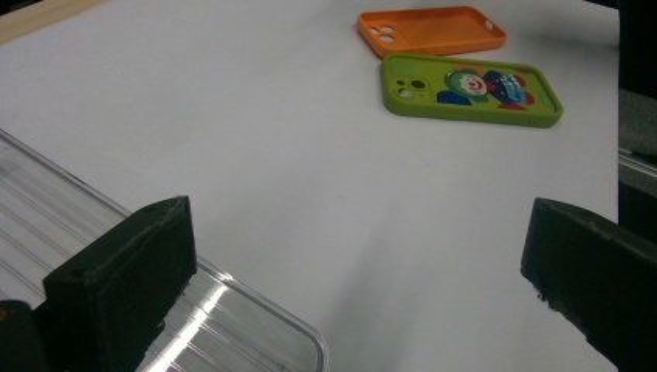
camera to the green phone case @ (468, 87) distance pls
29.1 centimeters
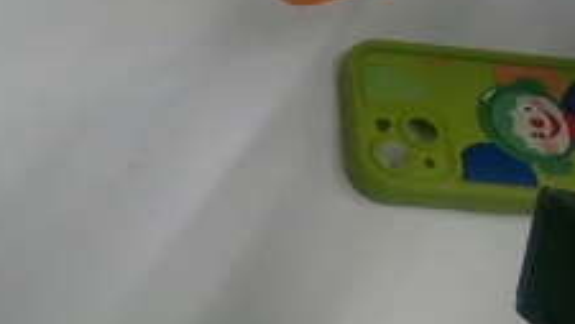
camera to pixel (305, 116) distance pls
23.8 centimeters
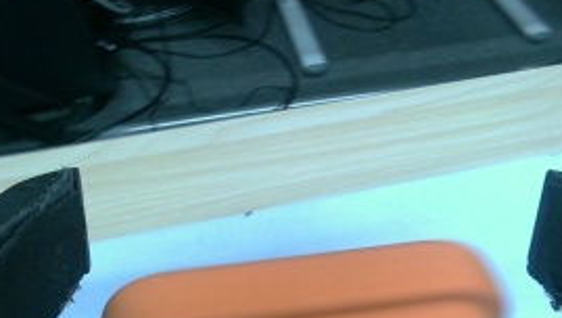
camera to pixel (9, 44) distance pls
105.8 centimeters
